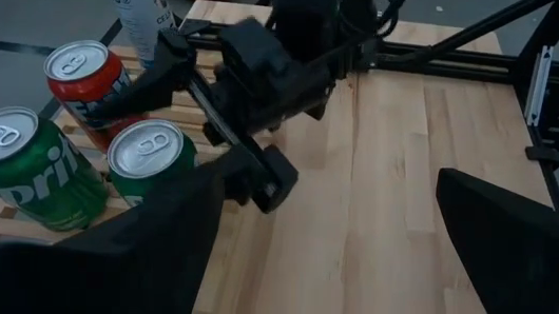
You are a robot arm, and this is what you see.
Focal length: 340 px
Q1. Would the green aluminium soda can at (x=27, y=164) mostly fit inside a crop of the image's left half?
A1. yes

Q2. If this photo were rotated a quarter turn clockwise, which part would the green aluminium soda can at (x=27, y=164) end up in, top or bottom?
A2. top

